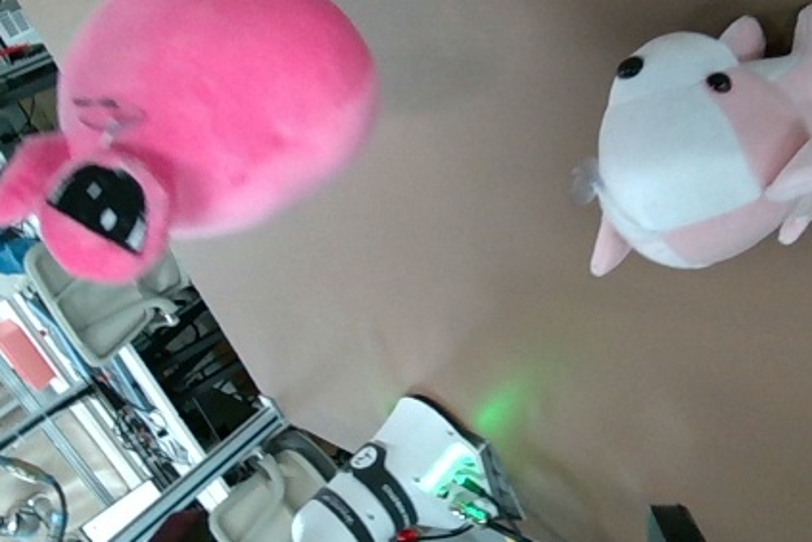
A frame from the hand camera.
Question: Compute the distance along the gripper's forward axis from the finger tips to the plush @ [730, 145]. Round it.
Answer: 0.18 metres more.

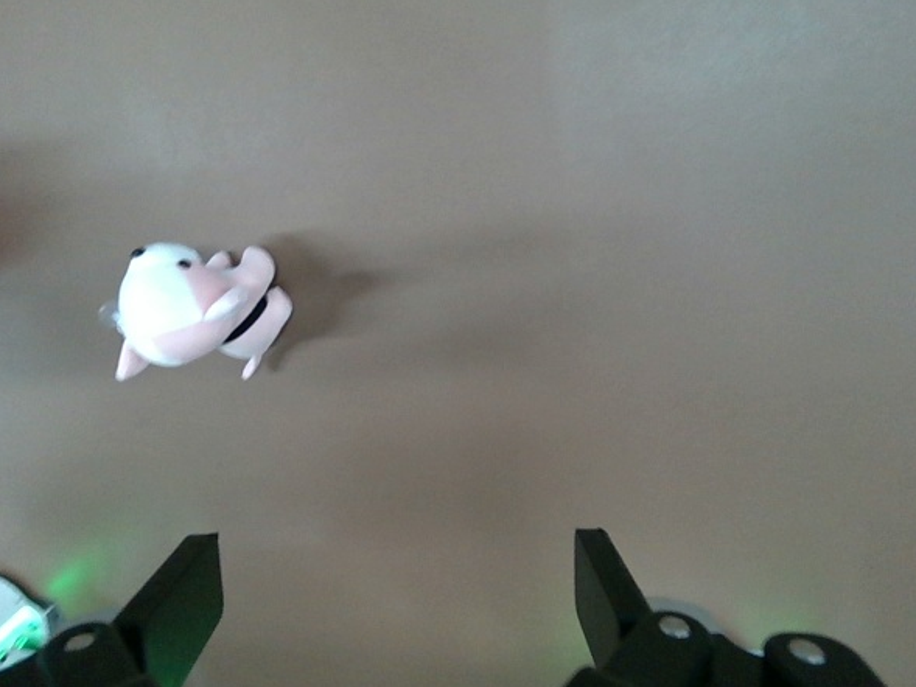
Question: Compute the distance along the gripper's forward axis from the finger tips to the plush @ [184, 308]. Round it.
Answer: 0.39 metres more.

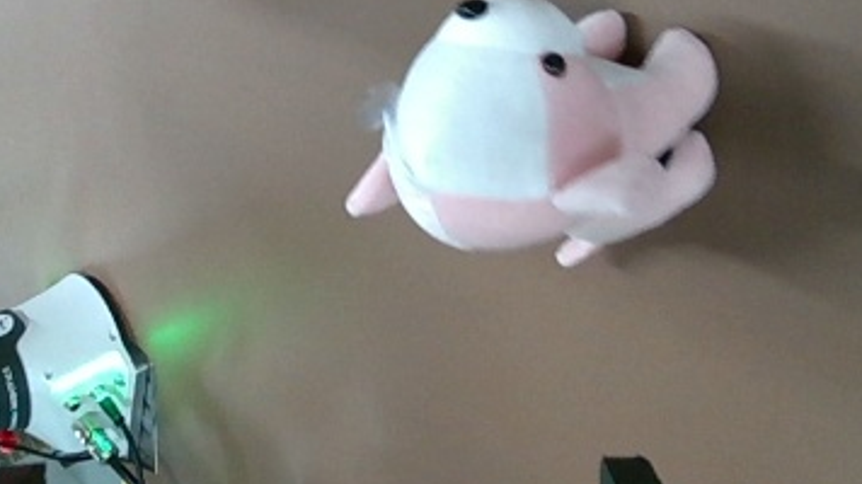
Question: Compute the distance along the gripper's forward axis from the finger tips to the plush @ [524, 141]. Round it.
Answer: 0.23 metres more.

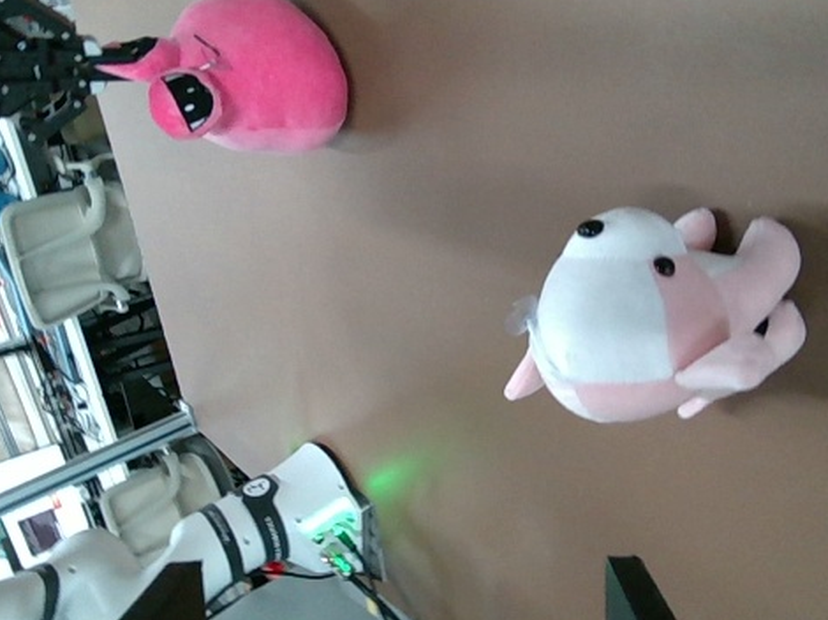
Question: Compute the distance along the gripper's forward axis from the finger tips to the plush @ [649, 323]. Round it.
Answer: 0.18 metres more.

